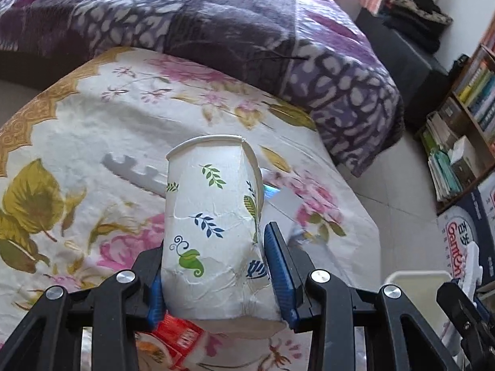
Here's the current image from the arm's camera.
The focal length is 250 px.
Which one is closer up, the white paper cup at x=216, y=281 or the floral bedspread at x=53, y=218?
The white paper cup.
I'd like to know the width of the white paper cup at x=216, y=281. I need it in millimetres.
36 mm, roughly.
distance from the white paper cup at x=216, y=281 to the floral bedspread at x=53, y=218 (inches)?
About 9.6 in apart.
